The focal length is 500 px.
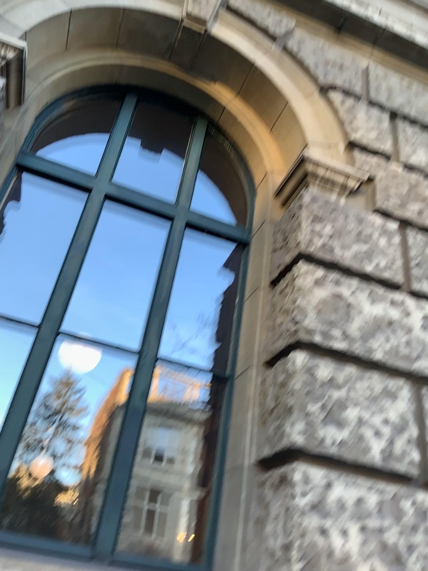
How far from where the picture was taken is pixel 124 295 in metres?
2.89

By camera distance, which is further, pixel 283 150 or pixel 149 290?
pixel 283 150

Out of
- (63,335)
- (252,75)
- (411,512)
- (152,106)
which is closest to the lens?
(411,512)

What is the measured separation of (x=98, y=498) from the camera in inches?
91.1

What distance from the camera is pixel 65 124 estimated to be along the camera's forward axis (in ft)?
13.8

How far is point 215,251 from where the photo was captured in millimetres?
3363

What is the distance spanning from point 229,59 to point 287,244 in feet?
5.09

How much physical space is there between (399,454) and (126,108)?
279cm

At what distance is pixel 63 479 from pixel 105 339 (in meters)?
0.71

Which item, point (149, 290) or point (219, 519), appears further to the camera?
point (149, 290)

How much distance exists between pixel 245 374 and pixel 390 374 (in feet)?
2.38

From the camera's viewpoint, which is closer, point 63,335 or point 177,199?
point 63,335

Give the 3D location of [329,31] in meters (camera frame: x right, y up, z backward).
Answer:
(0.90, 1.97, -3.83)

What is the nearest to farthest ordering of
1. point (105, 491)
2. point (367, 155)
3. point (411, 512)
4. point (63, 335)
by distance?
point (411, 512)
point (105, 491)
point (63, 335)
point (367, 155)

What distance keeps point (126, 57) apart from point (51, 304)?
6.24ft

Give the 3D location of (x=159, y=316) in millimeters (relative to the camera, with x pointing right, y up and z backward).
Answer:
(-312, -176, -2832)

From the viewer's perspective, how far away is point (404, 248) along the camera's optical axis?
9.23ft

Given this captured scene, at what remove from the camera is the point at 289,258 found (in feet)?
8.98

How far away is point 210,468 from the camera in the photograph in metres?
2.61

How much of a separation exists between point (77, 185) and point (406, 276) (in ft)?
6.68

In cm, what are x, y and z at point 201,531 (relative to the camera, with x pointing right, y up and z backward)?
(-6, -120, -243)

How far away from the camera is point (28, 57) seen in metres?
2.94

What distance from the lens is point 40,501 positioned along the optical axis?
2266 mm
